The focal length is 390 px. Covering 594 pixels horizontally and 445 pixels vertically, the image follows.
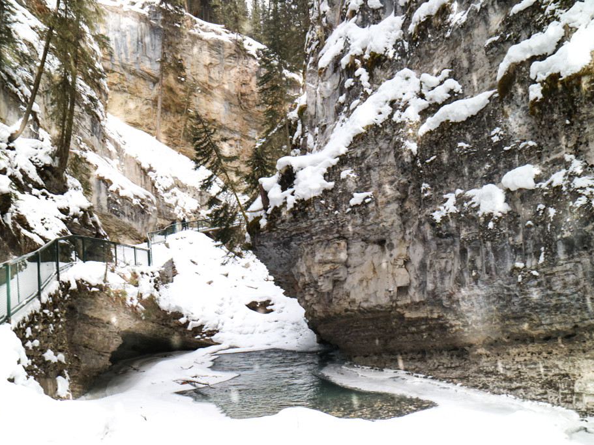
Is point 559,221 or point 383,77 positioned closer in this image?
point 559,221

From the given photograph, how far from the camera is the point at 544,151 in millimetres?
7261

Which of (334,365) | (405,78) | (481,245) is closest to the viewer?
(481,245)

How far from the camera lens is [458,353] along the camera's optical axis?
9.47 metres

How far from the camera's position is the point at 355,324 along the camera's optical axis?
40.0ft

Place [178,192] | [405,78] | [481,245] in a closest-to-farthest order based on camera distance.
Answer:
[481,245], [405,78], [178,192]

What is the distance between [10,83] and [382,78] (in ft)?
44.8

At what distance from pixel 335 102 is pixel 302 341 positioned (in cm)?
1048

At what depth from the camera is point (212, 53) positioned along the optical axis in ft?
121

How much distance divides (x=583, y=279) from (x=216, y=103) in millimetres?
35463

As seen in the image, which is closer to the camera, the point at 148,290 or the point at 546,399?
the point at 546,399

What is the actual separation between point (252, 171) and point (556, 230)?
14736mm

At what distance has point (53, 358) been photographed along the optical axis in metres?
8.76

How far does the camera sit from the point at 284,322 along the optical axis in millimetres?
19100

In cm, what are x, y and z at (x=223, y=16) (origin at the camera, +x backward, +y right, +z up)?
(-3953, -757, 2109)

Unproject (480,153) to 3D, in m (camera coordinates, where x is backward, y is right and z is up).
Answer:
(-8.33, 3.87, 1.46)

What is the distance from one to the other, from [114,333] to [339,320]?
736 centimetres

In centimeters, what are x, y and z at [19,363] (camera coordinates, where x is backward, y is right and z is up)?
(-659, -480, -244)

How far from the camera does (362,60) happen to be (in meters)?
11.5

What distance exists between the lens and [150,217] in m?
24.1

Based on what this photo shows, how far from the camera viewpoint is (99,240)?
13.2 m

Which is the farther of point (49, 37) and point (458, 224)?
point (49, 37)

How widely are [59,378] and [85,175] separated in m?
12.4
